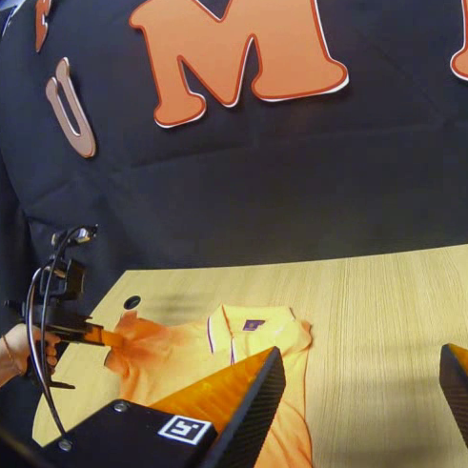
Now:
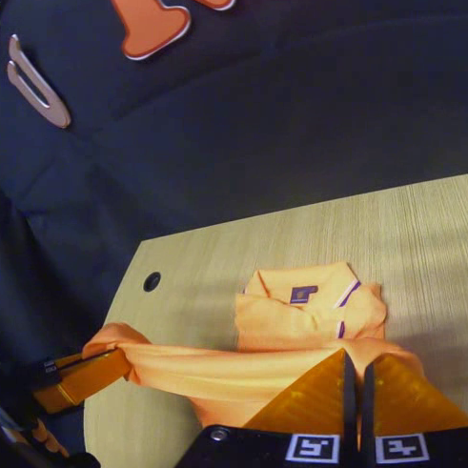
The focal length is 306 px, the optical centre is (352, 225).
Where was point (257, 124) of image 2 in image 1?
[239, 195]
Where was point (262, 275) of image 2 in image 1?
[225, 308]
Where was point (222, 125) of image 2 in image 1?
[214, 191]
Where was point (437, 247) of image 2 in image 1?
[357, 303]
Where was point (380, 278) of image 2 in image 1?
[312, 320]
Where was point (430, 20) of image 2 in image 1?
[367, 134]
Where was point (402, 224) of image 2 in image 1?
[335, 284]
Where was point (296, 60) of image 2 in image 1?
[273, 155]
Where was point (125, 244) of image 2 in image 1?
[112, 268]
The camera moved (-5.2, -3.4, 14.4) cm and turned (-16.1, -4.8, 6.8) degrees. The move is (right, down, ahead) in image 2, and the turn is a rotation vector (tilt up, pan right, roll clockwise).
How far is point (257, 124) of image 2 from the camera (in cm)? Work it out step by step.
Same point in image 1: (239, 195)
Lens distortion: too large to triangulate
Estimated depth ≈ 40.0 cm
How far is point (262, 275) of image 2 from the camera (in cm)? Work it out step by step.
Same point in image 1: (225, 308)
Lens distortion: too large to triangulate
Estimated depth ≈ 45.7 cm
